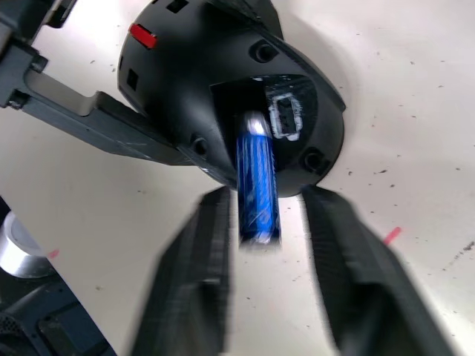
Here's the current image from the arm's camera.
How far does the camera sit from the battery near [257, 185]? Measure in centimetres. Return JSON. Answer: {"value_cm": 9}
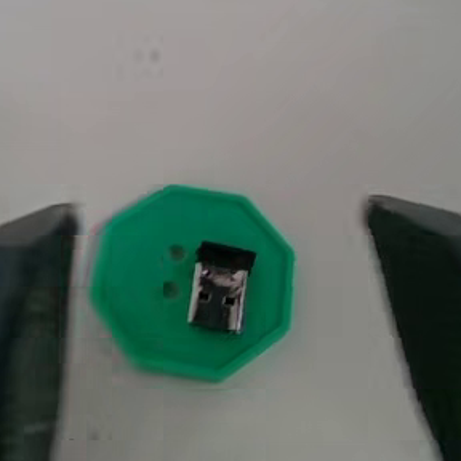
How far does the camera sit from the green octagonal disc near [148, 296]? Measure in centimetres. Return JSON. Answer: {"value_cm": 14}
